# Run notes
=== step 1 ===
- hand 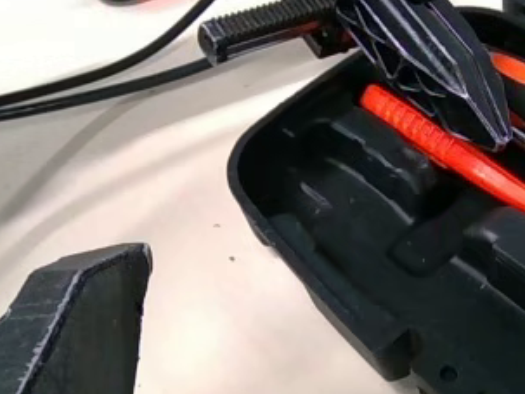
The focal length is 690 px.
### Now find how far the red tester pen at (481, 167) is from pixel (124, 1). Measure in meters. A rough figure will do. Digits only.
0.24

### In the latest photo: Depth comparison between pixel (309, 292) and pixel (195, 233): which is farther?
pixel (195, 233)

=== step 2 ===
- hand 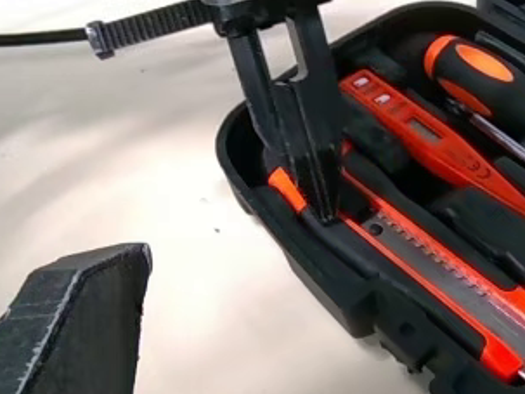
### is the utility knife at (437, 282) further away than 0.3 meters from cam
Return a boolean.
false

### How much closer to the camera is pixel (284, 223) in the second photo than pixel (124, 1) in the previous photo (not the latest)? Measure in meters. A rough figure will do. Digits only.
0.14

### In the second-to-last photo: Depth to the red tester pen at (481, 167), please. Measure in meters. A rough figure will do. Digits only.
0.23

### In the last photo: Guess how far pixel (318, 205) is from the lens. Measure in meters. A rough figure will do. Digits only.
0.25

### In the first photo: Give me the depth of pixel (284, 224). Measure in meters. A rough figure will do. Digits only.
0.23

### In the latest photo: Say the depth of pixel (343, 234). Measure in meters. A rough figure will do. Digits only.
0.25

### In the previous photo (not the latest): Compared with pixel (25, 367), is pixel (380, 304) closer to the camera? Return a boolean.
false

